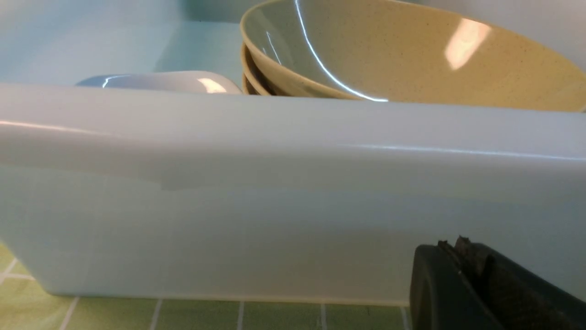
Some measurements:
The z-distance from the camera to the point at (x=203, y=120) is 5.7 in.
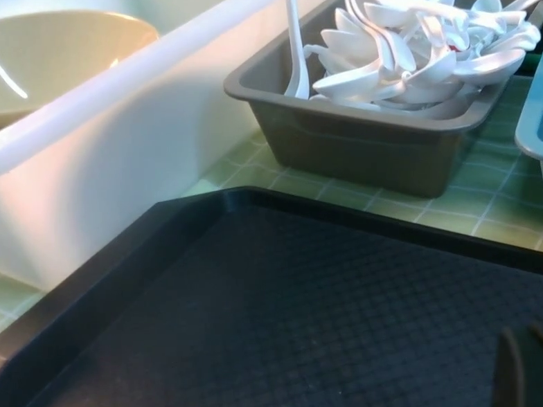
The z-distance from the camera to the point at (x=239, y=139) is 25.6 in.
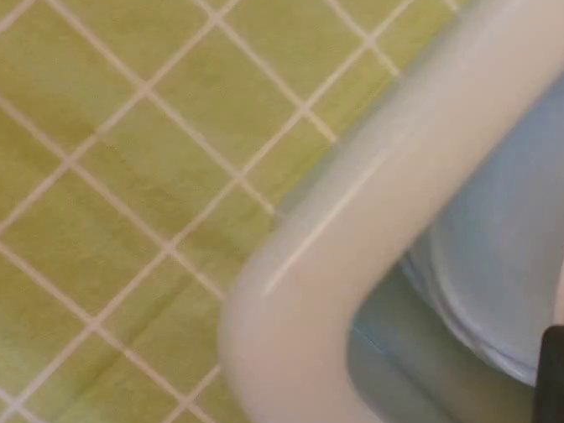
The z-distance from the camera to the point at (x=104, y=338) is 11.5 in.
